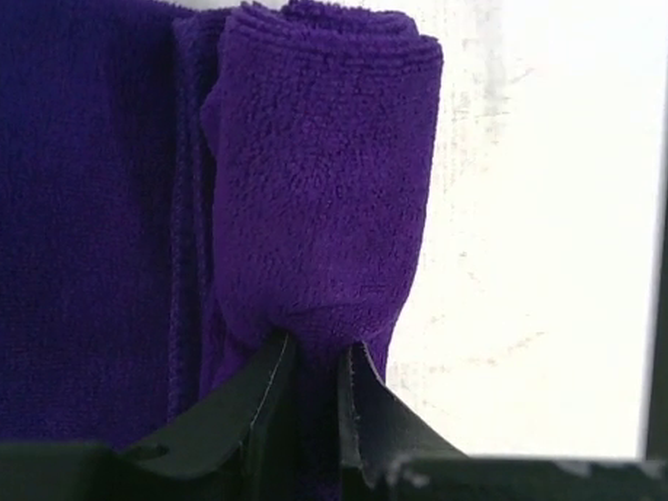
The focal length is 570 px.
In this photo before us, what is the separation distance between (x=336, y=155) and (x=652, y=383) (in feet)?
0.83

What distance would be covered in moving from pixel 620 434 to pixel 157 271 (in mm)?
247

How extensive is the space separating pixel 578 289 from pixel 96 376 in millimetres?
197

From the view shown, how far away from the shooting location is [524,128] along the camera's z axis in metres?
0.22

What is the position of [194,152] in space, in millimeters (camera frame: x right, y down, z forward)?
(-35, -25, 147)

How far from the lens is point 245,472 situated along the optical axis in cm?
7.1

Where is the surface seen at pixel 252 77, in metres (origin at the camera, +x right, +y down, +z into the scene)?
(-0.016, -0.034, 0.115)

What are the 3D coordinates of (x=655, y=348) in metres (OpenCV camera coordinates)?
(0.163, 0.050, 0.286)

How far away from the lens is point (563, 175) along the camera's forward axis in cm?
23.4

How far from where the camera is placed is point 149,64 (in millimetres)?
148

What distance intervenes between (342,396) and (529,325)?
159 mm

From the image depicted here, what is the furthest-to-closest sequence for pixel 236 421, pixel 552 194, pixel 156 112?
pixel 552 194, pixel 156 112, pixel 236 421

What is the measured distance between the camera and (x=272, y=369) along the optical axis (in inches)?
4.42

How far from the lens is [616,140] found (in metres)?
0.25

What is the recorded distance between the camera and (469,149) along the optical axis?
0.682 ft

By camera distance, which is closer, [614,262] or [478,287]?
[478,287]

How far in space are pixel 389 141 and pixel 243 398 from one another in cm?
6.1

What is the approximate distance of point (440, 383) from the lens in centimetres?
21.7

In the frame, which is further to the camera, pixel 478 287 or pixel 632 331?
pixel 632 331

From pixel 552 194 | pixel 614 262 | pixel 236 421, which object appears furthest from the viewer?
pixel 614 262

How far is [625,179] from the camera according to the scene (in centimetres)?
25.4

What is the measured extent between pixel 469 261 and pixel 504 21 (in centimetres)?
8.7

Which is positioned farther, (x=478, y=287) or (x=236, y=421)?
(x=478, y=287)
